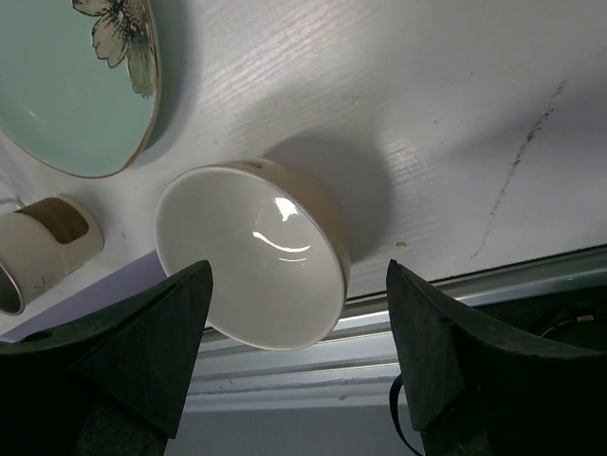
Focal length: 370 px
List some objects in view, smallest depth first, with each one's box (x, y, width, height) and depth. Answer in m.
light green plate: [0, 0, 159, 178]; 0.254 m
white ceramic bowl: [156, 160, 194, 190]; 0.269 m
white brown mug: [0, 195, 103, 119]; 0.291 m

